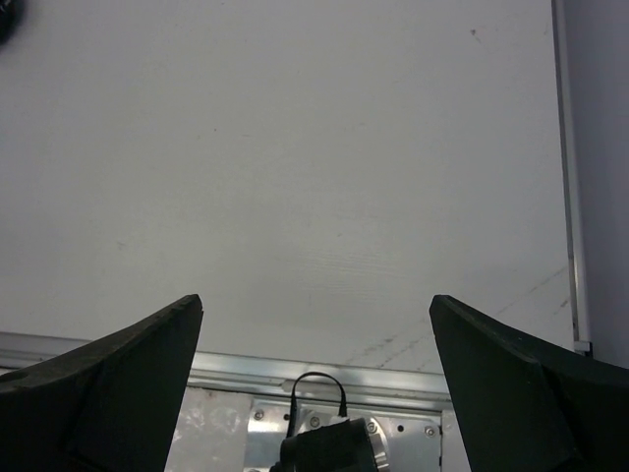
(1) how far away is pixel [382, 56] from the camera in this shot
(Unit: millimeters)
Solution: 518
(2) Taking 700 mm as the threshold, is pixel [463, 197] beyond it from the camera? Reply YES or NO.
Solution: NO
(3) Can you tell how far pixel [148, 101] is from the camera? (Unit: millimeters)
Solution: 519
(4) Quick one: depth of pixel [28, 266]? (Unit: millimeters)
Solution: 473
